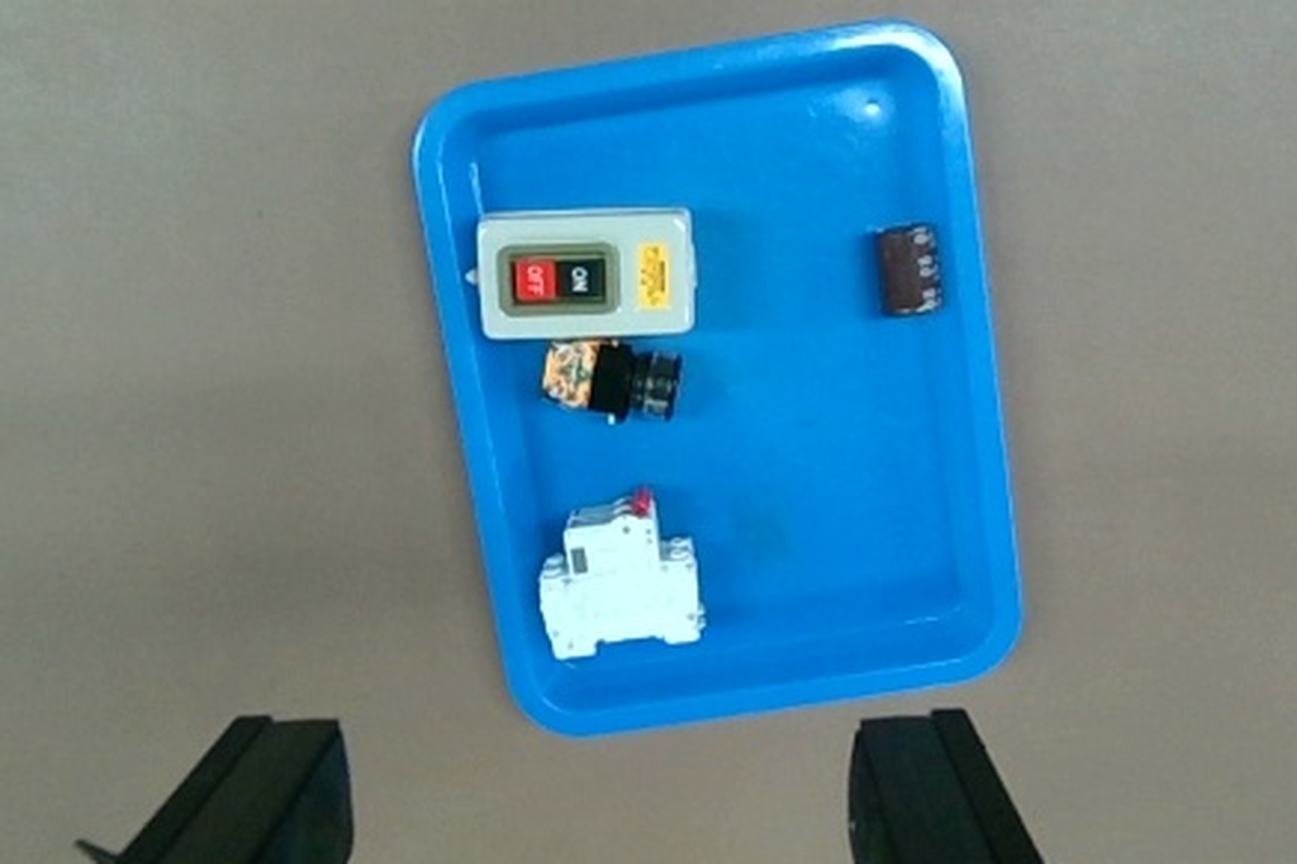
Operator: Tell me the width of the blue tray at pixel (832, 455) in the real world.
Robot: 262 millimetres.
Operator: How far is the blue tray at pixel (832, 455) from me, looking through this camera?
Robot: 600 millimetres.
